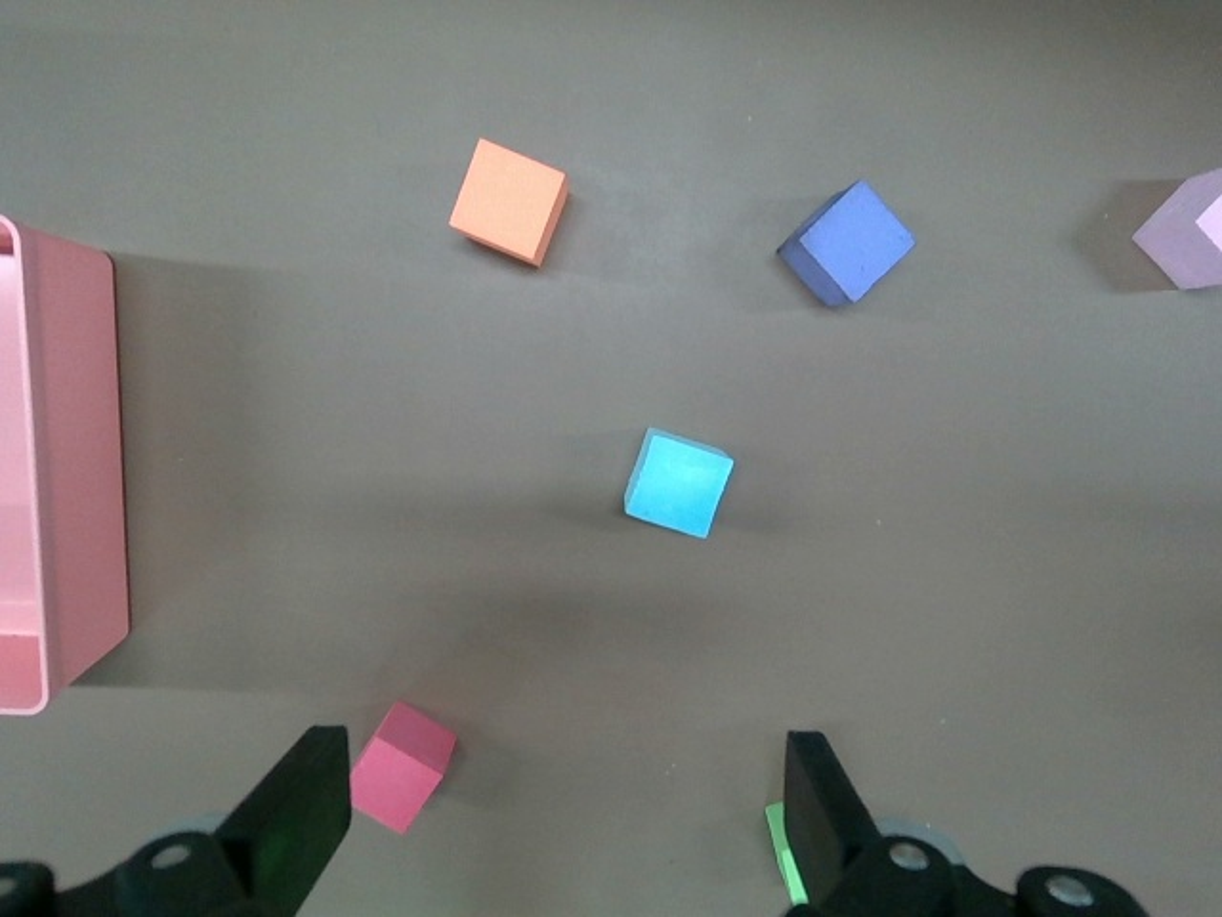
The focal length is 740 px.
> If this photo were printed as a transparency, would the cube located at column 405, row 759 appear on the left or right when viewed face-up? Return JSON.
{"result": "left"}
> Was the camera aimed too far left to have the cube located at column 405, row 759 centred? Return JSON.
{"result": "no"}
